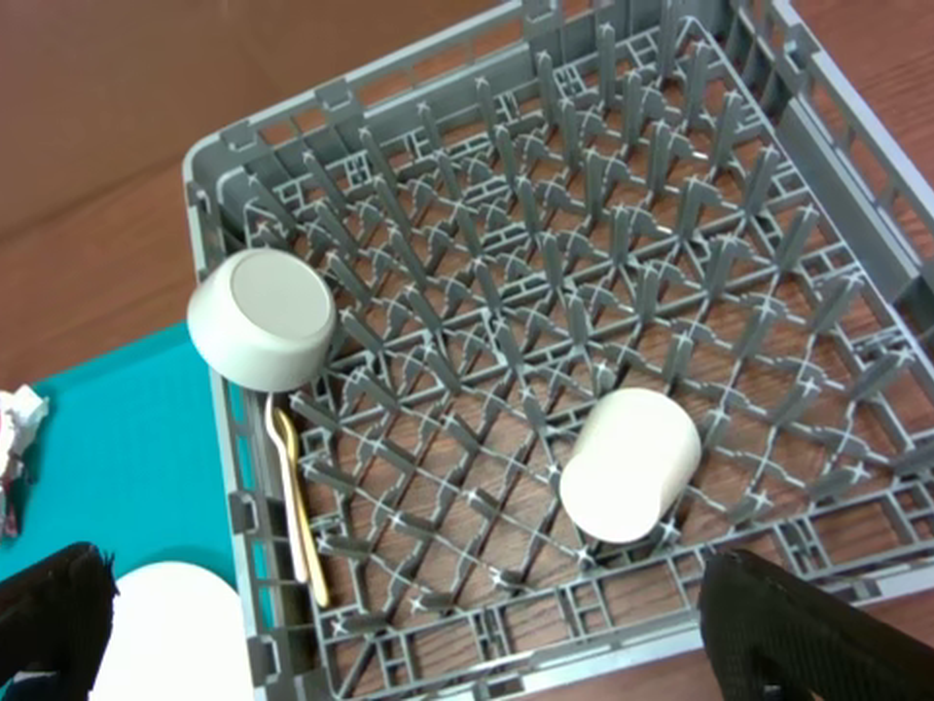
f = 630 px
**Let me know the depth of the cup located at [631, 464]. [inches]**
13.8in

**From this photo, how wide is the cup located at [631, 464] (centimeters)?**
6.8cm

